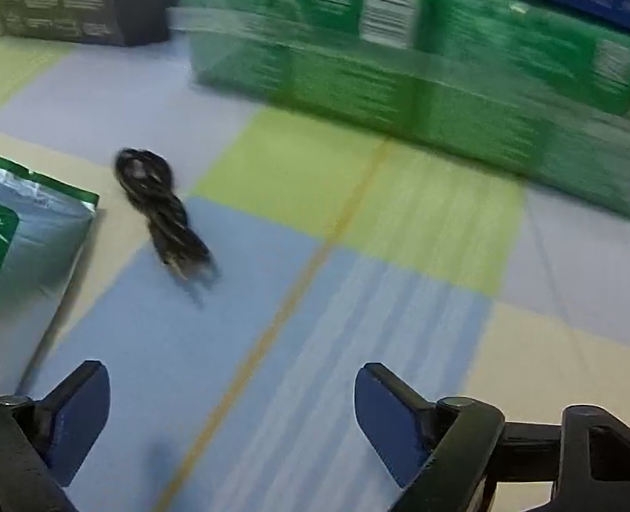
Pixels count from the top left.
distant one of the spot at (603, 16), the spot at (509, 243): the spot at (509, 243)
distance the spot at (426, 138) to the spot at (263, 402): 0.164 meters
distance from camera to the spot at (263, 402): 0.202 meters
